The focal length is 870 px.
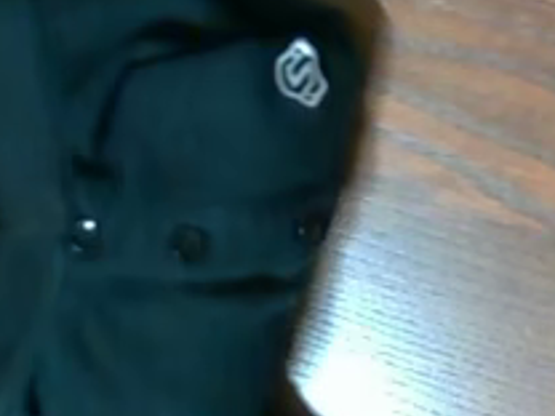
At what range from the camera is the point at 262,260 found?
0.996 feet

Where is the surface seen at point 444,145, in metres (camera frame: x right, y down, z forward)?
(0.061, -0.024, 0.333)

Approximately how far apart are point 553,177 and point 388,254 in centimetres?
6.7

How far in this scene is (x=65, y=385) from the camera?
0.322 meters

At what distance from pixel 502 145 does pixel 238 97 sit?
0.103 meters

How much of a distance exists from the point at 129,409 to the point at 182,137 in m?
0.105

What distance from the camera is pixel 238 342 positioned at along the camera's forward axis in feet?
1.031

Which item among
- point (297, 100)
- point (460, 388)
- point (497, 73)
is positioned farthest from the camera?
point (460, 388)

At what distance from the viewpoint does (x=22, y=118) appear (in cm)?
30.5

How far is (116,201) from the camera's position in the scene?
0.299 m

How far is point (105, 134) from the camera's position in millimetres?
301

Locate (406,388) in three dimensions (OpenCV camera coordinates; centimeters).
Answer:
(5.1, 7.2, 35.4)

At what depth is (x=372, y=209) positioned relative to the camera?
34.4 cm

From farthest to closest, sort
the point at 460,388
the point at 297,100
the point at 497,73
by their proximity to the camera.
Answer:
1. the point at 460,388
2. the point at 497,73
3. the point at 297,100

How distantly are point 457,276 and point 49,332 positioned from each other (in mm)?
157

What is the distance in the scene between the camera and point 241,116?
29.4 centimetres

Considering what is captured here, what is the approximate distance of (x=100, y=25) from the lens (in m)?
0.301

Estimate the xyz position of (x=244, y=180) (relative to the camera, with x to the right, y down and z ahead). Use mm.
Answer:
(-12, -10, 298)

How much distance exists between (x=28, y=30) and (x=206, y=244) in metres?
0.099

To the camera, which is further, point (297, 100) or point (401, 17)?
point (401, 17)

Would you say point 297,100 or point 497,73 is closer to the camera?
point 297,100

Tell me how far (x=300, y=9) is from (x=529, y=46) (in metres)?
0.083
